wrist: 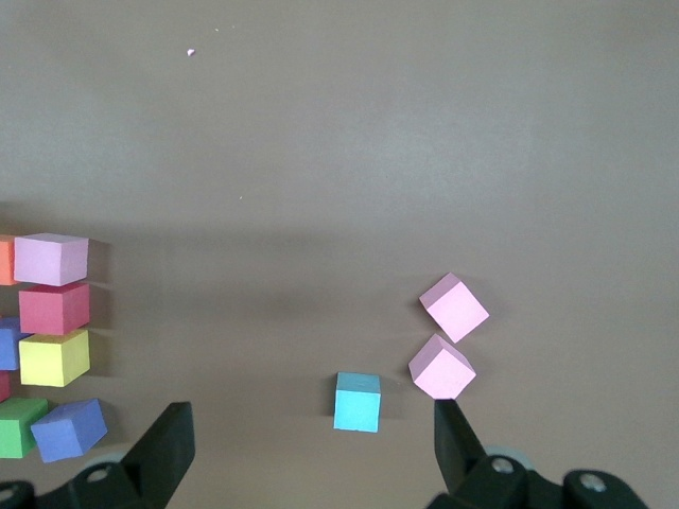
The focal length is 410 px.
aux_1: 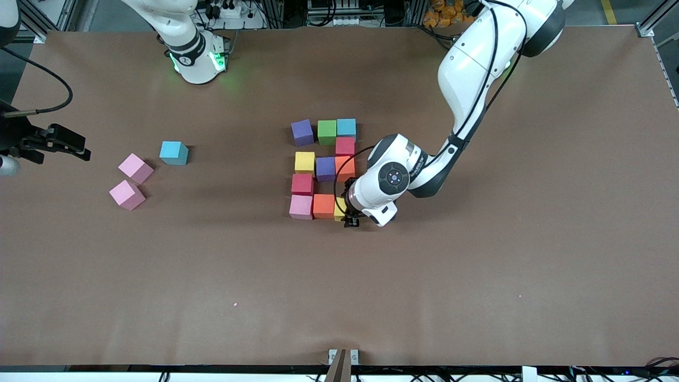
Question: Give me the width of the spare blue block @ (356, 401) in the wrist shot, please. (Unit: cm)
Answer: approximately 6 centimetres

